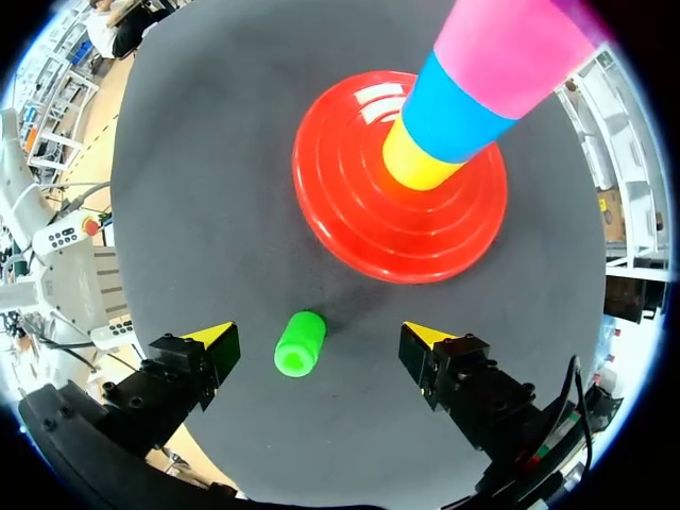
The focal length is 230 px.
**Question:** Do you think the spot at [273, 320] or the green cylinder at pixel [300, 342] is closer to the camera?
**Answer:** The nearer one is the green cylinder at pixel [300, 342].

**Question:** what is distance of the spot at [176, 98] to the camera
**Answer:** Estimated at 17.3 centimeters.

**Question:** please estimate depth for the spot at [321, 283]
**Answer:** 15.9 centimeters, roughly.

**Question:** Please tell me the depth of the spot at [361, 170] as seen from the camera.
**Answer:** That's 13.3 centimeters.

